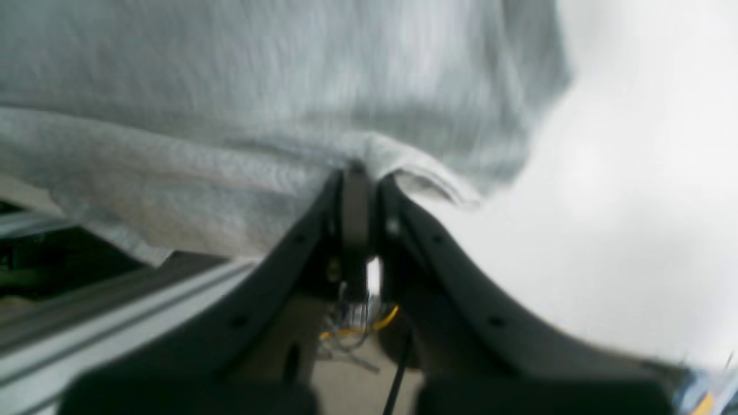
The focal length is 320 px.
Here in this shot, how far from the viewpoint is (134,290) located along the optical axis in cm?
26.5

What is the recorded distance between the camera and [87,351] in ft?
0.739

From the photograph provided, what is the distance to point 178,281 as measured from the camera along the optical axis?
0.971 ft
